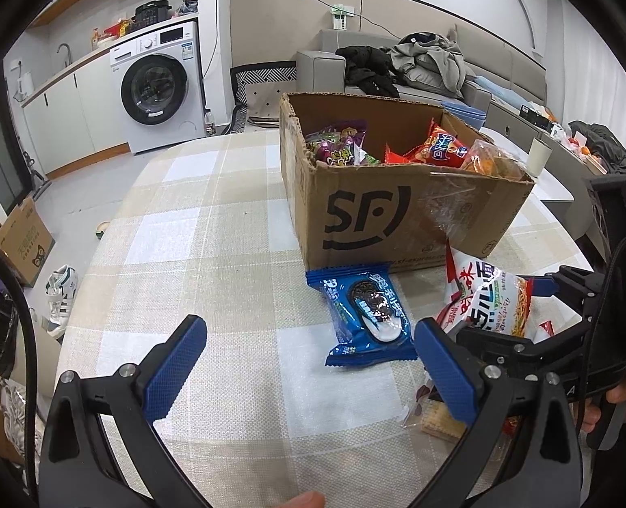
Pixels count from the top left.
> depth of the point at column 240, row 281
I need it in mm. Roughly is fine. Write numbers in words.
Two hundred forty millimetres
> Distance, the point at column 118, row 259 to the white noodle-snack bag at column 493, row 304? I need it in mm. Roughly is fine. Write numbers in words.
Four hundred one millimetres
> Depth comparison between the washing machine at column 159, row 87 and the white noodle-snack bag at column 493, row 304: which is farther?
The washing machine
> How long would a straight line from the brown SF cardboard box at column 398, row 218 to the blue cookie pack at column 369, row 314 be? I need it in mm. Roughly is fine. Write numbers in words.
Seventy-eight millimetres
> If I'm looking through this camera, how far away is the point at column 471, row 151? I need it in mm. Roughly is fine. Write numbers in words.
One hundred eighty-four millimetres
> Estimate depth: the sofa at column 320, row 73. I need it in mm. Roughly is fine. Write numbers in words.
One thousand three hundred sixty-six millimetres
